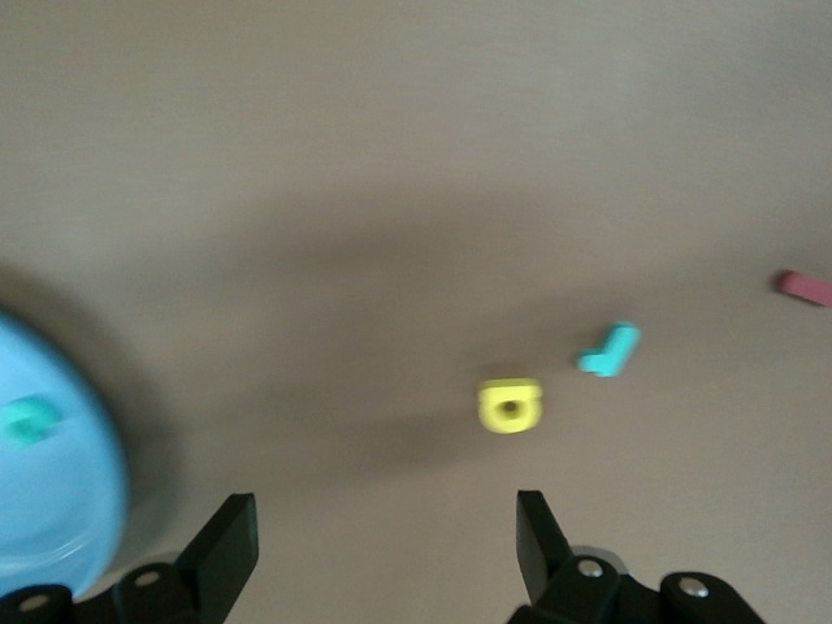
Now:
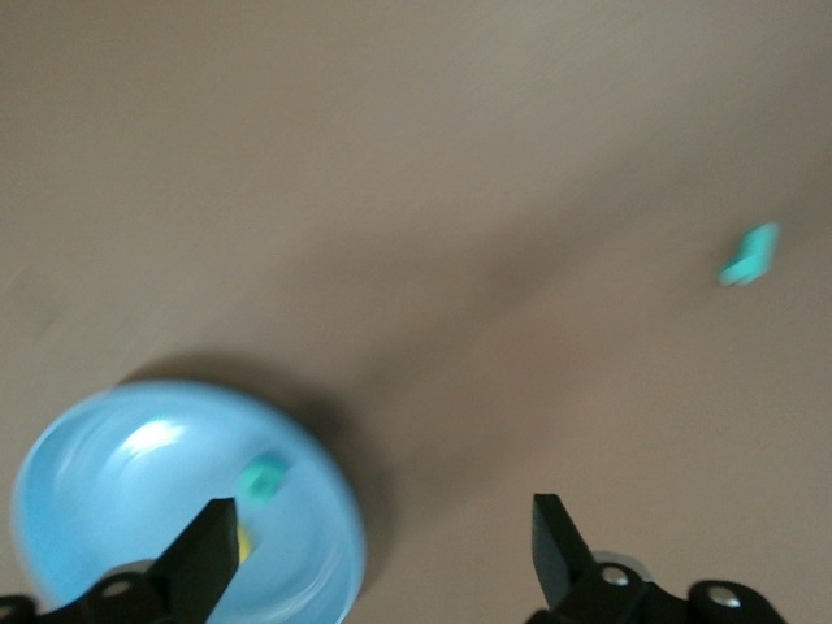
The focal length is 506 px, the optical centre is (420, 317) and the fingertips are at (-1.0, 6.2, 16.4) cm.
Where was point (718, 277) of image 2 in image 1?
[577, 361]
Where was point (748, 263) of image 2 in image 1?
[605, 359]
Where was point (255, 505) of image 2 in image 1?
[12, 445]
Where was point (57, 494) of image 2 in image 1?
out of view
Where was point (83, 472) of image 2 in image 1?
out of view
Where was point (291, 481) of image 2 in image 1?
[62, 434]
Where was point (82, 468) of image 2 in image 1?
out of view
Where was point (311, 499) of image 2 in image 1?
[80, 460]
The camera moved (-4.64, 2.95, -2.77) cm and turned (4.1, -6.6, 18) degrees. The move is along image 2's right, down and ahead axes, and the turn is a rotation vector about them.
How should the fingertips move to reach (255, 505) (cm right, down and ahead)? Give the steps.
Match in image 1: (12, 445)
Lens distortion: small
Without the rotation = (12, 445) rotated by (-4.1, 6.6, -18) degrees = (150, 579)
Shift in x = 150 − 255 = -105 px
Pixels from centre = 150 − 420 = -270 px
Depth = (focal length × move right − pixels from centre × move ahead) / shift = (506 × (-4.64) − (-270) × (-2.77)) / (-105) = (-2347.84 − 747.9) / (-105) = -3095.74 / (-105) = 29.5 cm
Right of the camera = (x − centre x) × depth / focal length = (255 − 420) × 29.5 / 506 = -9.6 cm
Down from the camera = (y − centre y) × depth / focal length = (505 − 317) × 29.5 / 506 = 11.0 cm
Offset = (right, down, depth) − fingertips = (-9.6, 11.0, 29.5) − (-1.0, 6.2, 16.4) = (-8.6, 4.8, 13.1) cm
Would the fingertips close on that exact spot? no
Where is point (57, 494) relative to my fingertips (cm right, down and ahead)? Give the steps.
Match in image 1: out of view, so can't triangulate
Depth by eye ≈ 29.1 cm
Right of the camera ≈ -21.1 cm
Down from the camera ≈ 10.3 cm
Offset = (right, down, depth) − fingertips = (-21.1, 10.3, 29.1) − (-1.0, 6.2, 16.4) = (-20.1, 4.1, 12.7) cm
Would the fingertips close on that exact spot? no
